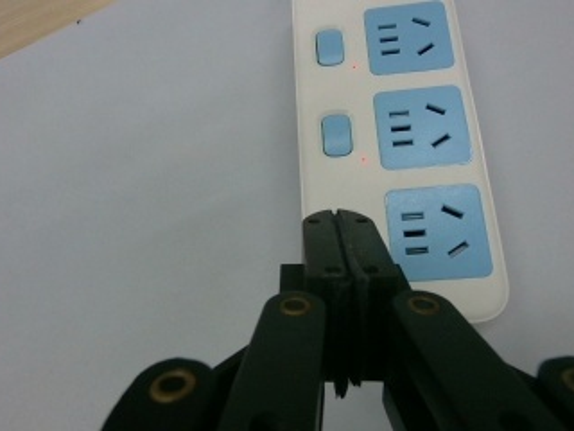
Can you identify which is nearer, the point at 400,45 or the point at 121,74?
the point at 400,45

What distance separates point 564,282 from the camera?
0.503 feet

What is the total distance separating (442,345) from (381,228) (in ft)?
0.274

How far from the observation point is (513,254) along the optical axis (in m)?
0.159

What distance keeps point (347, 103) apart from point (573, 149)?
0.105 metres

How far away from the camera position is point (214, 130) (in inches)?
7.79

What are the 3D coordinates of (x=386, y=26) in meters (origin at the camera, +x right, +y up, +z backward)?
(0.043, 0.081, -0.164)

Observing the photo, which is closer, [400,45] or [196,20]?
[400,45]

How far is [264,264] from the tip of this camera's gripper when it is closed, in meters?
0.068

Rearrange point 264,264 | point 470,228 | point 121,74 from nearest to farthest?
point 470,228 < point 264,264 < point 121,74

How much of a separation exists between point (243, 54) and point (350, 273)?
0.165 meters

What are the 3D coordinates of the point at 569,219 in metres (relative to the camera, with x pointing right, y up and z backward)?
(0.120, -0.002, -0.160)

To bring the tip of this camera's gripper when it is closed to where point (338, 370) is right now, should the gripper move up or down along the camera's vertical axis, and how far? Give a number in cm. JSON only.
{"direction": "down", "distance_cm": 2.4}

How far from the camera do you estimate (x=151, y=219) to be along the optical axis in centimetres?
18.9

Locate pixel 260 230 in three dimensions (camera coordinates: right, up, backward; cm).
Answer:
(-1.2, -0.7, -17.9)

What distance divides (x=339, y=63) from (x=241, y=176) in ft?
0.224

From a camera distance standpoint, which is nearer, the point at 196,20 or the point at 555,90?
the point at 555,90

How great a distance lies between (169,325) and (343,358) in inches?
4.52

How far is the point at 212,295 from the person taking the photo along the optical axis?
17.4 cm

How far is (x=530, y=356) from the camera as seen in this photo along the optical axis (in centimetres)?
14.8

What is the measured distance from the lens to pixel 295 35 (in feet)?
0.564

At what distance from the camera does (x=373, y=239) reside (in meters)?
0.094

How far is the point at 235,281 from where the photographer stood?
17.5cm

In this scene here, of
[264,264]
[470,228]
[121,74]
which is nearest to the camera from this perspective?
[470,228]

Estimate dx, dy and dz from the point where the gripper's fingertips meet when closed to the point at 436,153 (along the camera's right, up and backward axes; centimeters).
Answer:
(4.3, 3.1, -3.3)

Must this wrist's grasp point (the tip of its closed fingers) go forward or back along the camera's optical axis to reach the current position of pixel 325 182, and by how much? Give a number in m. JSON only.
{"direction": "forward", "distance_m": 0.037}

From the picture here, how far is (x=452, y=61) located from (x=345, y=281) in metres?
0.120
